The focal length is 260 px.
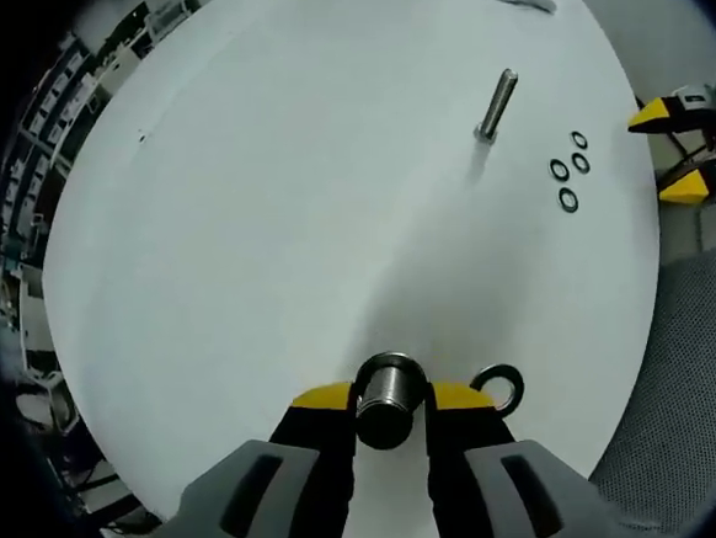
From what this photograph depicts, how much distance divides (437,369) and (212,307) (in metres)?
0.154

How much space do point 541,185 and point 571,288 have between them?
0.074m

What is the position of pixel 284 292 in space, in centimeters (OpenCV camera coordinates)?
(-4.5, 1.4, 15.6)

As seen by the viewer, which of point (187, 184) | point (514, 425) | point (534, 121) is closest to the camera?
point (514, 425)

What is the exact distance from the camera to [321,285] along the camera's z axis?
15.3 centimetres

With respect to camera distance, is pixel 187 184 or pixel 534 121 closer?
pixel 534 121

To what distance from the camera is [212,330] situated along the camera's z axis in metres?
0.161

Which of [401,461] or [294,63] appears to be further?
[294,63]

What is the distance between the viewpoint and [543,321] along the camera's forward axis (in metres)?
0.127

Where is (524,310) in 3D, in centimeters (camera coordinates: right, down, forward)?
(9.8, 2.5, 13.1)

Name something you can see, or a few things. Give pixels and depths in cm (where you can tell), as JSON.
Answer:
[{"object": "taller bolt", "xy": [497, 105], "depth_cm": 11.8}, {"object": "large washer", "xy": [498, 388], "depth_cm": 12.5}, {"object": "short threaded stud", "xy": [390, 401]}, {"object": "white table", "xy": [249, 216], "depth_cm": 17.0}]

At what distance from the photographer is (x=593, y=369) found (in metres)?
0.113

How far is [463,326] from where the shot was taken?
0.136 metres

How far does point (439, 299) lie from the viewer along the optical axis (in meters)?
0.141

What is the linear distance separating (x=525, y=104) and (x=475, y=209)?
0.124 metres

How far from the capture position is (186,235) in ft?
0.587

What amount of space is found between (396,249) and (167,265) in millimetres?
187

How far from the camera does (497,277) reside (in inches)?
5.39
